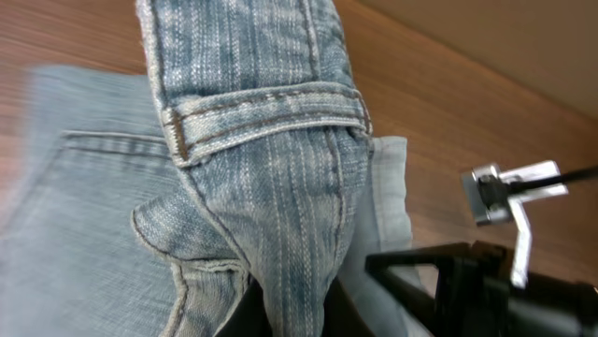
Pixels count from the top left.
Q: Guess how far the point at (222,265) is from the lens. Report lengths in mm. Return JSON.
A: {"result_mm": 192}
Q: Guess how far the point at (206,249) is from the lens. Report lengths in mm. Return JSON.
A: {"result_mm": 189}
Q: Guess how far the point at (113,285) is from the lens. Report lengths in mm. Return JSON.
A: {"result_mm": 192}
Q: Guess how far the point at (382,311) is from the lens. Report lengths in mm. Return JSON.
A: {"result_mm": 250}
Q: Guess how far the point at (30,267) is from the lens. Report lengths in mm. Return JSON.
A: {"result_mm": 181}
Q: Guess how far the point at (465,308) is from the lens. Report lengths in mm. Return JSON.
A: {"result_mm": 195}
